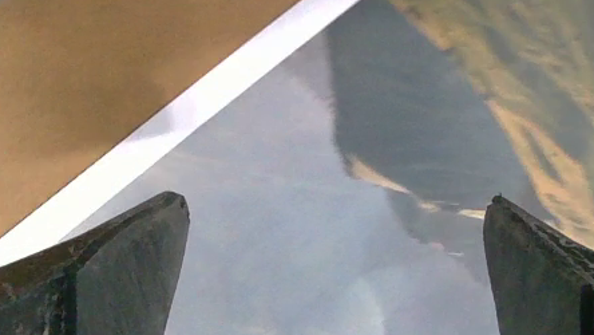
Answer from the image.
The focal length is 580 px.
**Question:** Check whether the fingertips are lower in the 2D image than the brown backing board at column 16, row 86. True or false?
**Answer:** True.

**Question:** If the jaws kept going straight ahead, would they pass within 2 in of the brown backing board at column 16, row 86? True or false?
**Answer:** False.

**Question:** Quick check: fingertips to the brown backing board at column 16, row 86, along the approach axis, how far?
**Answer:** 19 mm.

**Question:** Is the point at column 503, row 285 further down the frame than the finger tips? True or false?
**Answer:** True.

